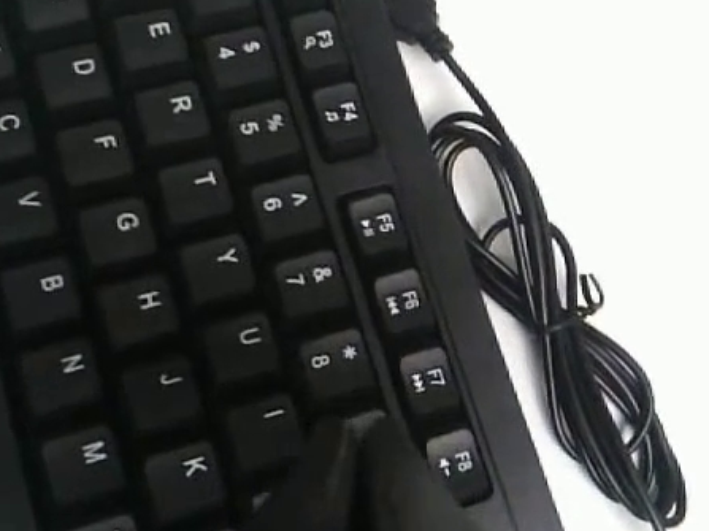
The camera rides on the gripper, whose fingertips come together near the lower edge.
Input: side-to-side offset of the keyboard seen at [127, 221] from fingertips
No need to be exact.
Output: left: 5 cm
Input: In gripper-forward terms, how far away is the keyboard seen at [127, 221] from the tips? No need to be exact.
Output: 7 cm
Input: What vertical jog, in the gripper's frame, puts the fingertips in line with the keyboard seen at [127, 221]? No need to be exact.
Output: up: 3 cm
